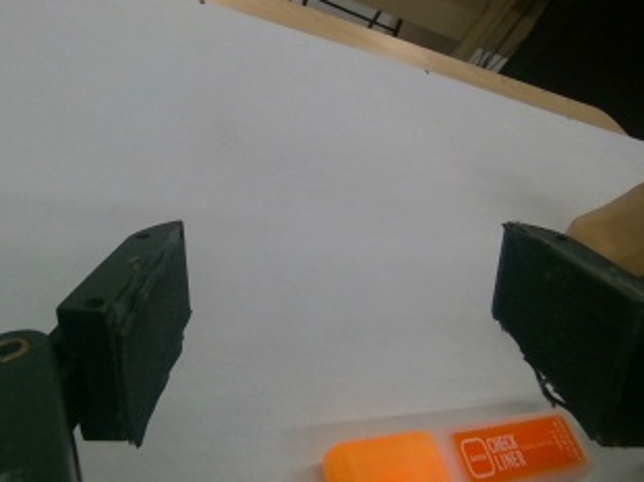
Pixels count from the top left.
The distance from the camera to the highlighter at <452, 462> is 14.5 cm.
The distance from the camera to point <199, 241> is 17.8 cm.
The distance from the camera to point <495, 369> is 20.8 cm.
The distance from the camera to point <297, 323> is 17.4 cm.
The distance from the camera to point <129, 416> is 6.7 cm.
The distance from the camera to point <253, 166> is 22.1 cm.
